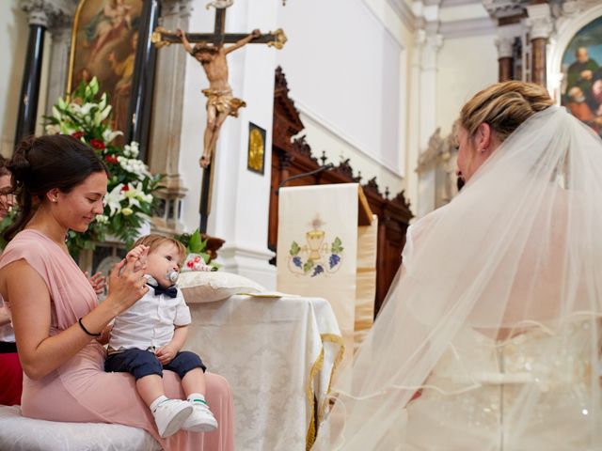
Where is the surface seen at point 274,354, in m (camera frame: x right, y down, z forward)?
(-0.13, 0.62, 3.25)

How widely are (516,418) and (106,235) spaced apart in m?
3.55

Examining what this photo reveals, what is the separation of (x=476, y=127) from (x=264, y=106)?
5.12 meters

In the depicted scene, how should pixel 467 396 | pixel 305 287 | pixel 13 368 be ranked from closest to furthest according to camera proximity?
1. pixel 467 396
2. pixel 13 368
3. pixel 305 287

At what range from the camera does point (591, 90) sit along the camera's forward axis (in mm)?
11000

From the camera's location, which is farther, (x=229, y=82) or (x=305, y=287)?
(x=229, y=82)

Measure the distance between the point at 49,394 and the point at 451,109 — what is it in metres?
11.9

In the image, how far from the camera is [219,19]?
5.48 metres

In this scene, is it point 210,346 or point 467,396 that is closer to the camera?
point 467,396

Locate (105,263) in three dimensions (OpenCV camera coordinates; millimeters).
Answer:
(-1431, 279, 4941)

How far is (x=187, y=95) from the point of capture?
648 centimetres

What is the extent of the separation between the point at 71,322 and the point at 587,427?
4.40 feet

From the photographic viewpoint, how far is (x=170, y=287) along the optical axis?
2.37 meters

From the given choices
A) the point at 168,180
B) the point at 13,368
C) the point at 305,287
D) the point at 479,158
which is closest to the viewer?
the point at 479,158

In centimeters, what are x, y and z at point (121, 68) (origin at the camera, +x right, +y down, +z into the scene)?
(-173, -152, 650)

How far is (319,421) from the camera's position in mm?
3135

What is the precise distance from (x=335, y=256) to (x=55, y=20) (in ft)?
13.7

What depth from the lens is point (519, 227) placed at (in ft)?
5.42

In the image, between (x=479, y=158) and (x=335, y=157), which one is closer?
(x=479, y=158)

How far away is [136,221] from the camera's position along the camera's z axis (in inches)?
167

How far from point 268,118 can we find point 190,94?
856 mm

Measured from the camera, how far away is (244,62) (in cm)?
648

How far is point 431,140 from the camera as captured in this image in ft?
41.3
